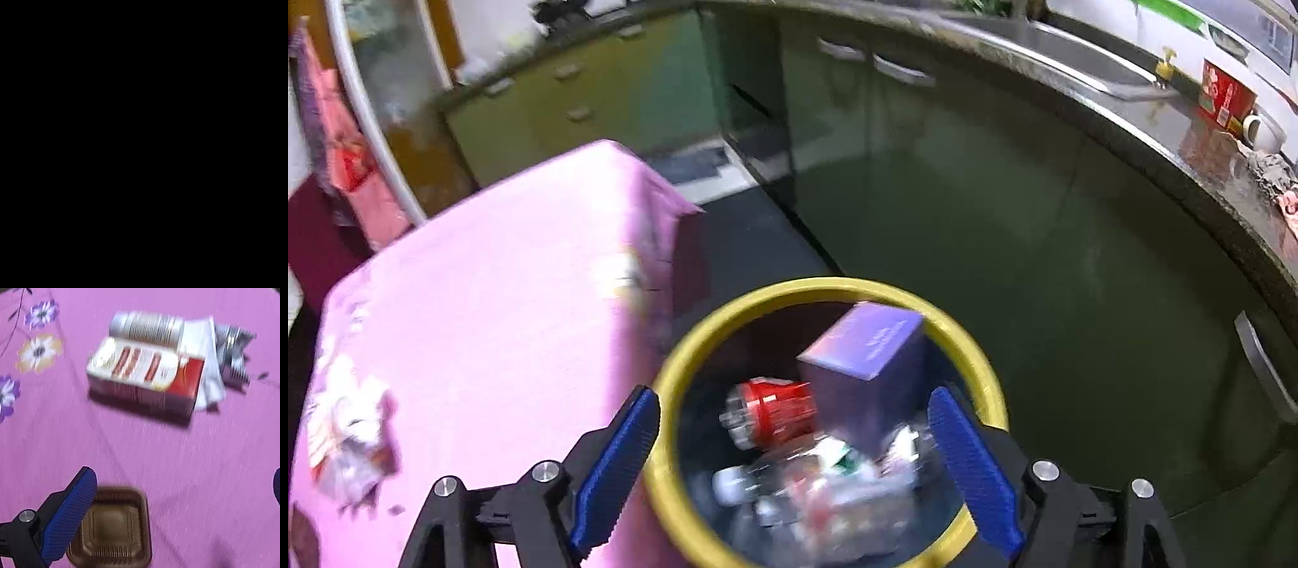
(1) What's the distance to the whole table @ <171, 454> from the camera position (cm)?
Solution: 21.6
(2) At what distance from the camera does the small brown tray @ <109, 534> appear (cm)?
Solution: 18.6
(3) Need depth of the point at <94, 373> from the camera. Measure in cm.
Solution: 21.7
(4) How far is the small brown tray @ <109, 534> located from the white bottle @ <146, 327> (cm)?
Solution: 21.2
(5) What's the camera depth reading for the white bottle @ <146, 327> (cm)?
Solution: 22.9
